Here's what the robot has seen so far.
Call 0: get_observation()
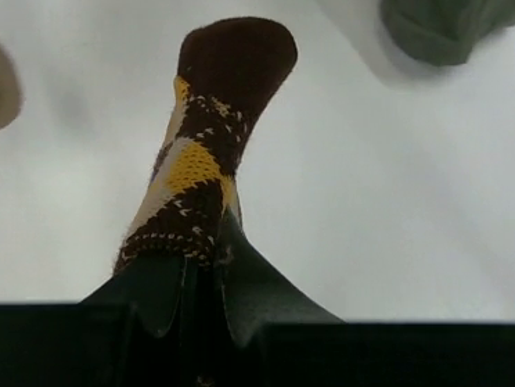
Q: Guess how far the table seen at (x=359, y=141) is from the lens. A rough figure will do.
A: 35 cm
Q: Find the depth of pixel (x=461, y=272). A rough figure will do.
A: 32 cm
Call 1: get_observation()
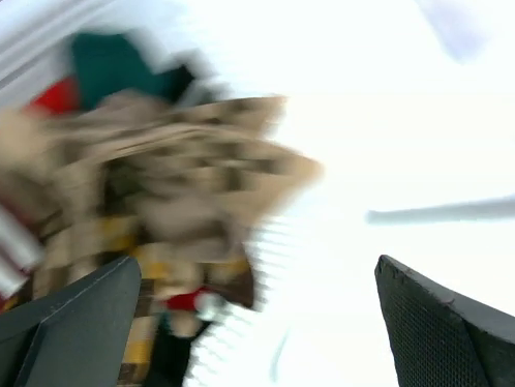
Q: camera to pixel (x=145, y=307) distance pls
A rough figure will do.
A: 24 cm
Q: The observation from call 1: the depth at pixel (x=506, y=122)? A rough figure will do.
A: 62 cm
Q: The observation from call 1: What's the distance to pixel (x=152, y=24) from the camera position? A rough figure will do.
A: 33 cm
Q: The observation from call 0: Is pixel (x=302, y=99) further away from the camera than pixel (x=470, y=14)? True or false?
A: true
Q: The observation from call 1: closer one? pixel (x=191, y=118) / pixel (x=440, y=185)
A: pixel (x=191, y=118)
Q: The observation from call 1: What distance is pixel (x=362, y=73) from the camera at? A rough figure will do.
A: 51 cm
